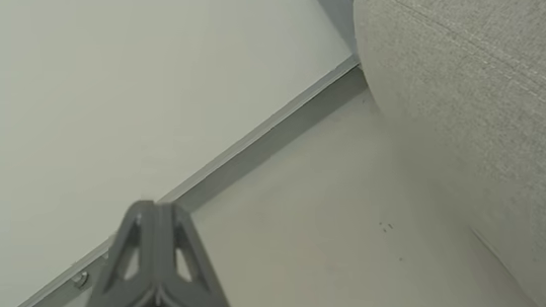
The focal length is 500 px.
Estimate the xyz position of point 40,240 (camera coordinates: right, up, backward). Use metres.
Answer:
(-0.389, -0.150, -0.782)

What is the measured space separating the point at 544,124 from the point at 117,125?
578mm

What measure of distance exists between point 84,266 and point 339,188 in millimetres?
465

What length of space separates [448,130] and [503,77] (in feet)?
0.19

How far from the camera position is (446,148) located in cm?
35.2

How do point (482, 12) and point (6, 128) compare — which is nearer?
point (482, 12)

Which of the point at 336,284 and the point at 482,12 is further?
the point at 336,284

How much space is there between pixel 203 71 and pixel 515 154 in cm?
50.4

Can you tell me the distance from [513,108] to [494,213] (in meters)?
0.07

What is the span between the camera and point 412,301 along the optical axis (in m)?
0.57

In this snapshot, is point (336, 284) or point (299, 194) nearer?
point (336, 284)

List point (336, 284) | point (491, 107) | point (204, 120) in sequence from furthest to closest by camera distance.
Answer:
point (204, 120), point (336, 284), point (491, 107)

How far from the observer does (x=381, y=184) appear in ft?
2.29

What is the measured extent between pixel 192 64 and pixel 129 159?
0.593 feet

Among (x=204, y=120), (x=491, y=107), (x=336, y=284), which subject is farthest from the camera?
(x=204, y=120)

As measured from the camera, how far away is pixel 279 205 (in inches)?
30.23

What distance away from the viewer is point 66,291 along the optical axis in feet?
3.04

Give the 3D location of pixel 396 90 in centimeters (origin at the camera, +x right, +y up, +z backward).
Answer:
(8.7, 4.5, -39.6)

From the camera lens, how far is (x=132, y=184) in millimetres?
785

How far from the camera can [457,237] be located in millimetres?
594

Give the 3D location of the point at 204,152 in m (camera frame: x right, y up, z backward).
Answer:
(-0.107, 0.001, -0.796)

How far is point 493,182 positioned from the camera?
12.20 inches

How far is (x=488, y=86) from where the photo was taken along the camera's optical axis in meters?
0.30
